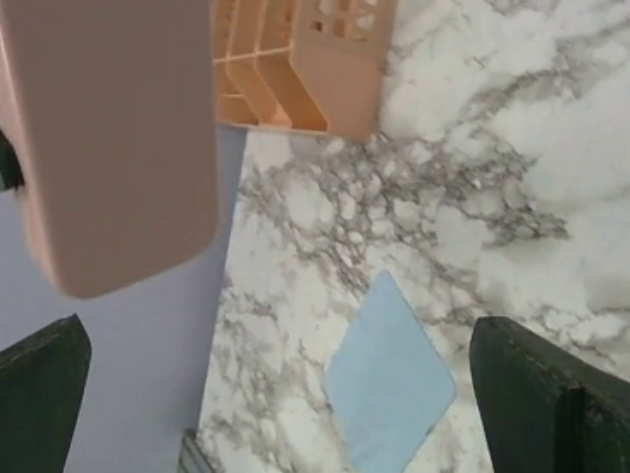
> How far apart, point to point, are pixel x=185, y=198 and pixel x=24, y=117?
(a) 0.07 metres
(b) 0.03 metres
(c) 0.02 metres
a
> Depth reading at pixel x=24, y=117?
(a) 0.15 metres
(b) 0.21 metres
b
> Next, the distance between pixel x=212, y=267 and pixel x=240, y=296.
(a) 0.11 metres
(b) 0.05 metres
(c) 0.24 metres
a
> Camera distance of pixel x=185, y=198?
(a) 0.25 metres
(b) 0.81 metres
(c) 0.45 metres
a
> More than 1.1 metres between the camera and pixel x=370, y=468?
(a) Yes
(b) No
b
> Pixel x=240, y=296 or pixel x=605, y=300: which one is farther away from the camera?
(a) pixel x=240, y=296
(b) pixel x=605, y=300
a
